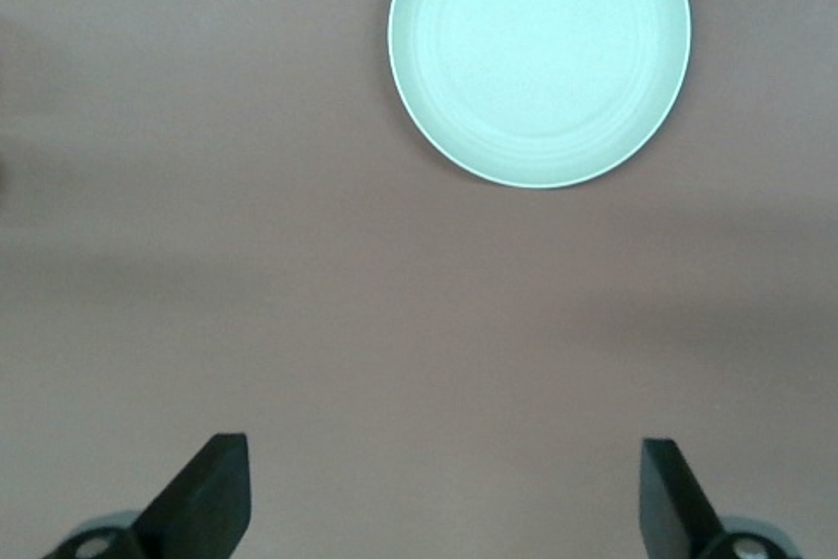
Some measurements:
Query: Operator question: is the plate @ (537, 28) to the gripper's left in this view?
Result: no
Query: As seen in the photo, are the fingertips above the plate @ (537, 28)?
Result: No.
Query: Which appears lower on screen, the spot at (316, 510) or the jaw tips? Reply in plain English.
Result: In the picture, the spot at (316, 510) appears lower than the jaw tips.
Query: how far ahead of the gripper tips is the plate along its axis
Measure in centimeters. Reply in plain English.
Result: 36.9 centimeters ahead.
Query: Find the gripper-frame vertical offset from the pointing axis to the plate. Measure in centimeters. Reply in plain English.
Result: The plate is 15.9 centimeters up.
